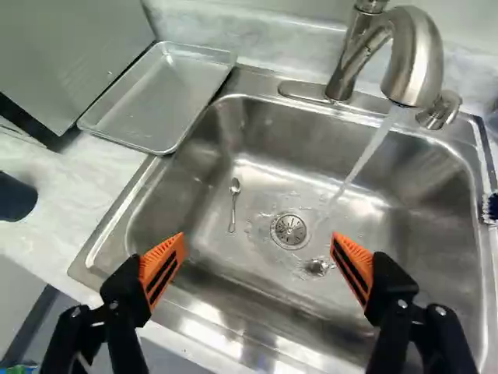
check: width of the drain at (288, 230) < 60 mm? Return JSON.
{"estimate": false}
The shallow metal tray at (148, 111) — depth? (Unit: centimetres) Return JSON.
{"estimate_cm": 41.0}
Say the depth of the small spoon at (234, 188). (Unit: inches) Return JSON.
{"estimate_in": 21.5}
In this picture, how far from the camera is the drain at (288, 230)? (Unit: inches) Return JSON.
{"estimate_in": 19.9}
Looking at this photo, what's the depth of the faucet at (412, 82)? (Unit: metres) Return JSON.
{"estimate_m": 0.164}
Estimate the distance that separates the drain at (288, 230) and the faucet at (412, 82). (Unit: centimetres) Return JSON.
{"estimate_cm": 39.8}
